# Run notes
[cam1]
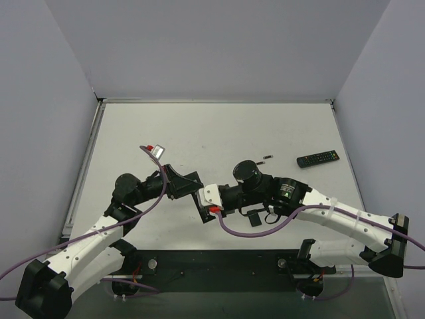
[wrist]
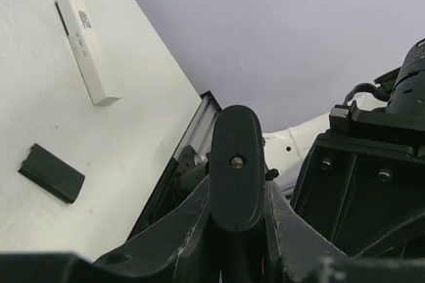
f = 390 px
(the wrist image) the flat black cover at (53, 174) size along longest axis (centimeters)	6.1
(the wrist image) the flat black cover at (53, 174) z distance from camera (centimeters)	38.7
